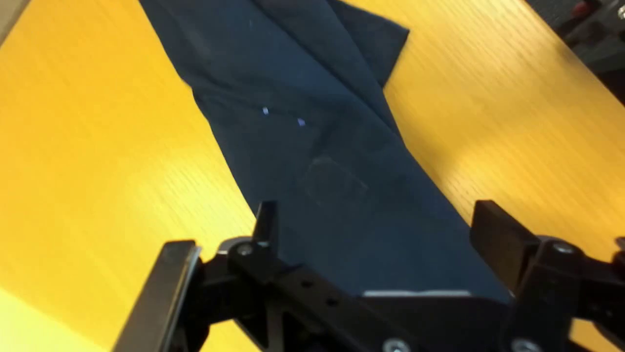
the t-shirt at [302, 146] depth value - 13.2 in
the point at [316, 174] or the point at [16, 131] farther away - the point at [16, 131]
the point at [119, 250] compared to the point at [401, 194], nearer - the point at [401, 194]
measured depth of the point at [206, 241] - 15.1 in
line length the t-shirt at [302, 146] to the point at [206, 241] - 5.9 in
measured distance the point at [16, 131] to the point at [316, 174] - 15.0 in
